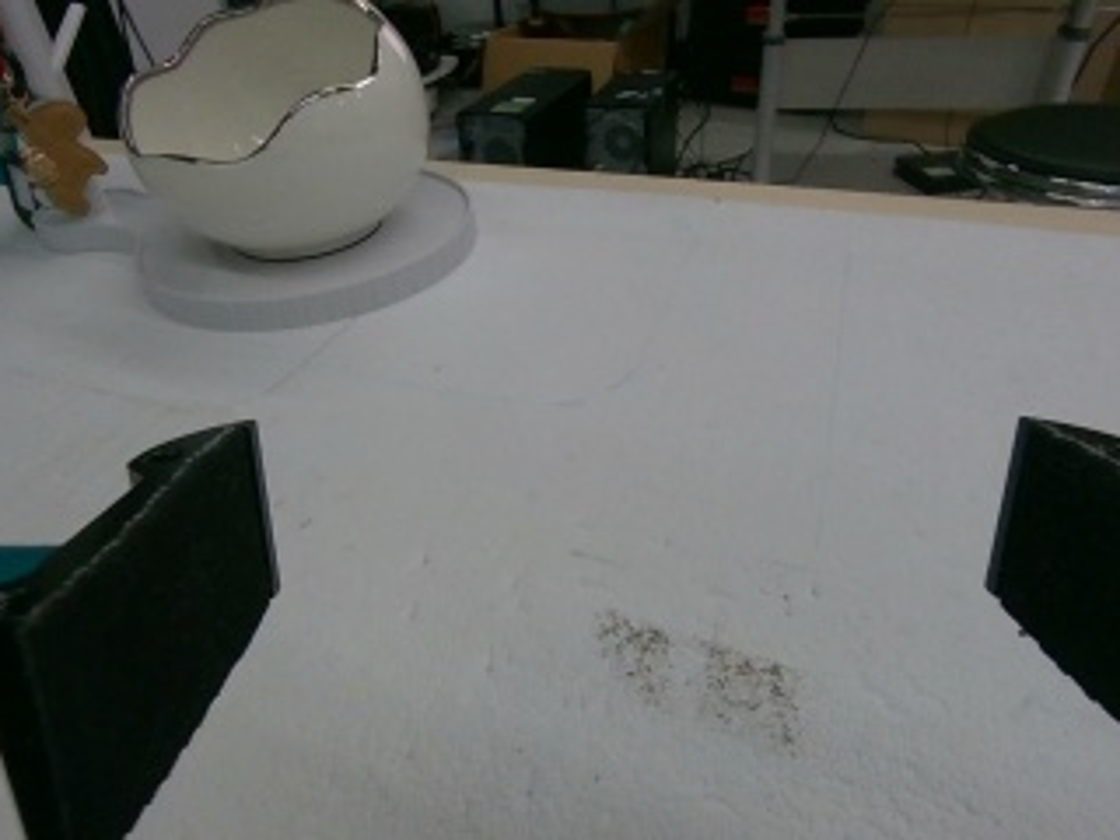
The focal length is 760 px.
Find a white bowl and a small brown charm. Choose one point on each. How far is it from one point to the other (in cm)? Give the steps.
White bowl: pixel (264, 78), depth ~ 38.1 cm
Small brown charm: pixel (61, 166), depth ~ 39.3 cm
Offset in the image plane ~ 11.7 cm
Depth offset = 39.3 - 38.1 = 1.2 cm
Distance = sqrt(offset in the image plane**2 + depth offset**2) = sqrt(11.7**2 + 1.2**2) = 11.8 cm
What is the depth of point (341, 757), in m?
0.174
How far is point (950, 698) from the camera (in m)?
0.176
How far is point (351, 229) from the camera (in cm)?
34.5
